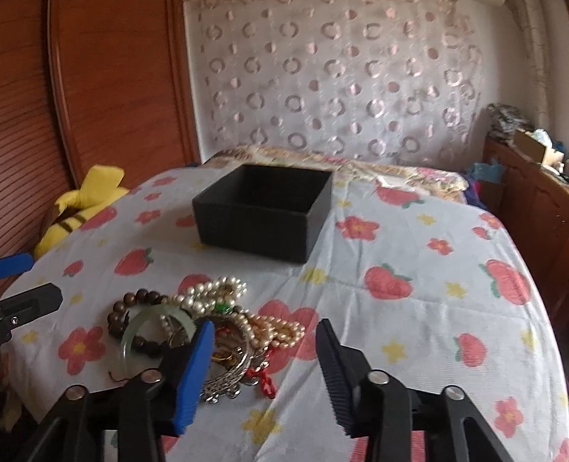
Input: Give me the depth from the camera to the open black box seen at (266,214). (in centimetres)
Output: About 25 centimetres.
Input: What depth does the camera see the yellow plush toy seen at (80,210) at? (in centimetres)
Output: Close to 62 centimetres.
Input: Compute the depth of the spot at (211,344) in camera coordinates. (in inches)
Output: The depth is 4 inches.
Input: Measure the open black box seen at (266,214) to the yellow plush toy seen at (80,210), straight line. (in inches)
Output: Close to 27 inches.
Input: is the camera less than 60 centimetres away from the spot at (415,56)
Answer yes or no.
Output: No
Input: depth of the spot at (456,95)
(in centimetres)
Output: Its depth is about 154 centimetres.
